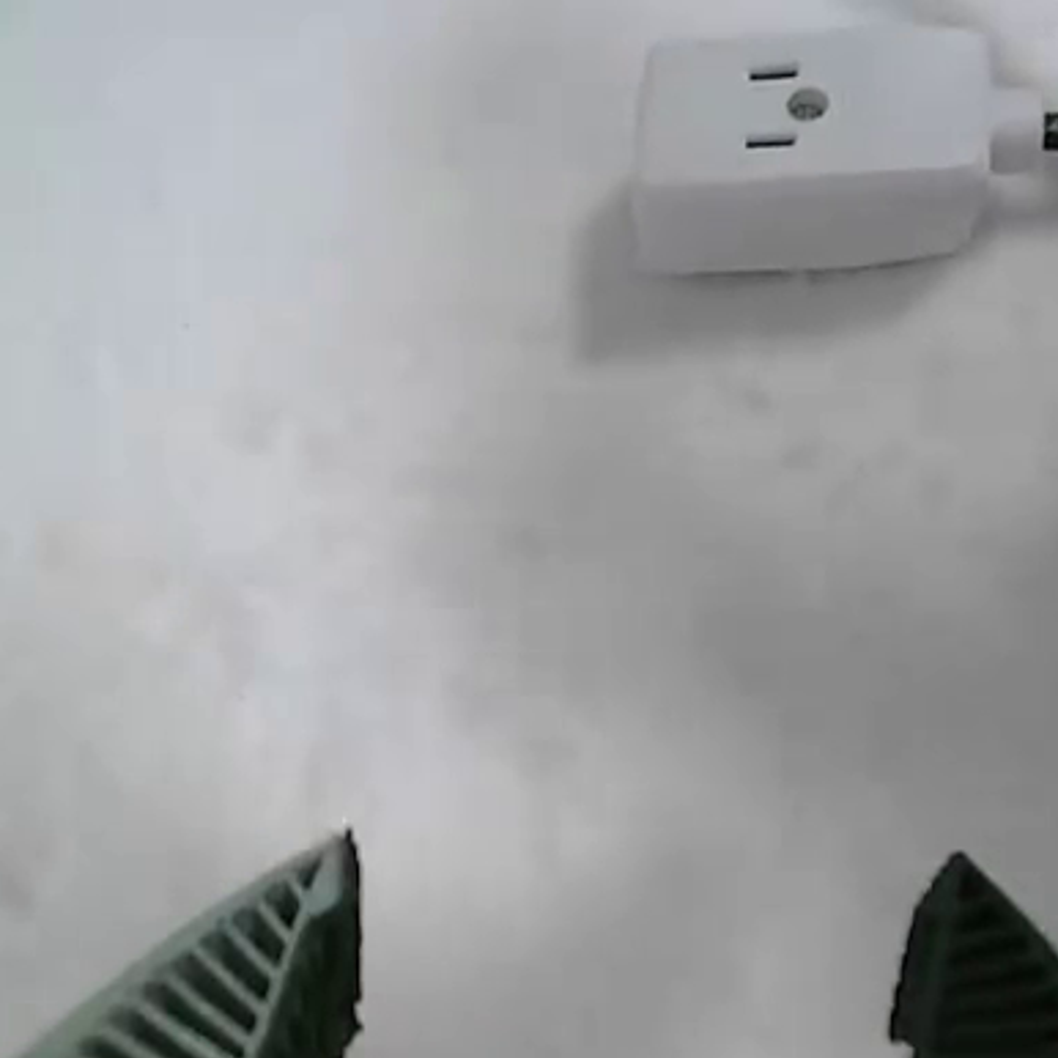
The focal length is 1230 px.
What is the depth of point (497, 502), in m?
0.20
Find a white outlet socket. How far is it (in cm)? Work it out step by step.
Pixel: (815, 146)
Edges: (637, 156), (993, 141)
Size in pixels = sqrt((993 - 637)^2 + (156 - 141)^2) = 356 px
Actual size ≈ 4.8 cm
Distance = focal length * actual size / size in pixels = 1230 * 4.8 / 356 = 16.6 cm
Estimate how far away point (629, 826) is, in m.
0.17
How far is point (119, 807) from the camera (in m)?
0.20
